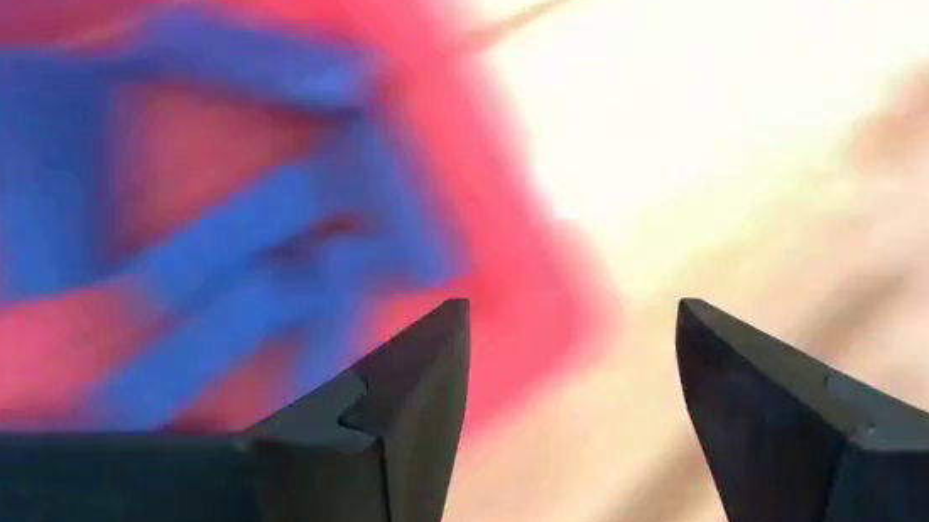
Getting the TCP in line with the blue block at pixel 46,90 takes 173 mm to the left and 38 mm up.
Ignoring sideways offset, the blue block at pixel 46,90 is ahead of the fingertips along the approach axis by 91 mm.
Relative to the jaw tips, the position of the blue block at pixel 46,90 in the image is higher.
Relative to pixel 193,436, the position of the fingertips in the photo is higher.
